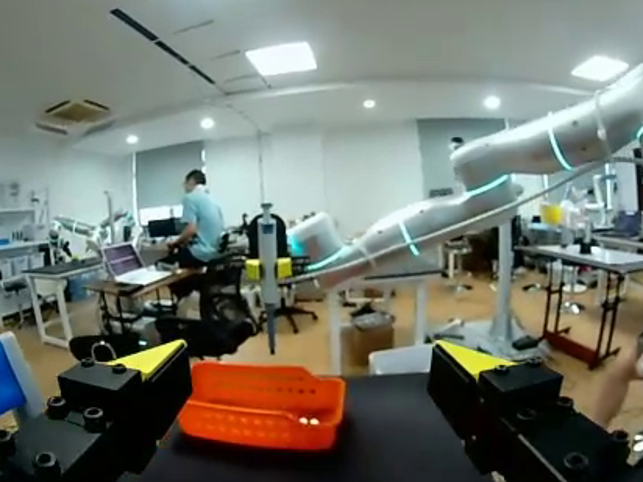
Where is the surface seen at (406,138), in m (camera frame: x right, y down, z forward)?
(1.382, -1.643, 5.035)

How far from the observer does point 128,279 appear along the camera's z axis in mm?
1889

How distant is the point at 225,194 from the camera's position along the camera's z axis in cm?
558.8

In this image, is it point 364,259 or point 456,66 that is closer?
point 364,259

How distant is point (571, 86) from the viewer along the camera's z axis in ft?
10.488

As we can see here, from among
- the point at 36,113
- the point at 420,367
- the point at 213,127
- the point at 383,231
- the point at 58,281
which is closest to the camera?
the point at 383,231

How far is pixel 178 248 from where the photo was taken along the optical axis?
8.133 feet

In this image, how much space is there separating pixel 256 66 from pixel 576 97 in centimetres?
432.8

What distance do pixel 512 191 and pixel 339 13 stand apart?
89.67 inches

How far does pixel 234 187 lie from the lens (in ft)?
18.235

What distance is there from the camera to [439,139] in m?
5.025

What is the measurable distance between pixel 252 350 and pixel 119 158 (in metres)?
5.097

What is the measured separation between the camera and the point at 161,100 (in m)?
3.468

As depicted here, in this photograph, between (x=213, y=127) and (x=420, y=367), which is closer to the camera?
(x=420, y=367)

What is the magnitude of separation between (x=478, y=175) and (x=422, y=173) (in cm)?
479.4

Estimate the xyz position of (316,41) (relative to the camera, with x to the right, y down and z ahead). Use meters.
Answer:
(-0.033, -1.779, 2.573)

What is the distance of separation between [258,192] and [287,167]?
739 mm

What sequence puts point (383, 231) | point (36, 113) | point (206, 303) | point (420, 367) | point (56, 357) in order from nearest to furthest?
point (383, 231)
point (206, 303)
point (420, 367)
point (56, 357)
point (36, 113)

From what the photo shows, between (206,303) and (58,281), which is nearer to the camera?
(206,303)

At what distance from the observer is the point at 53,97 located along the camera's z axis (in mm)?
2500

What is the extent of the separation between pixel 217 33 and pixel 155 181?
427.1 cm

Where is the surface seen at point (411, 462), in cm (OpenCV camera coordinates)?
(13.8, 33.5, 40.5)

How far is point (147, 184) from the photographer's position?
18.893 feet
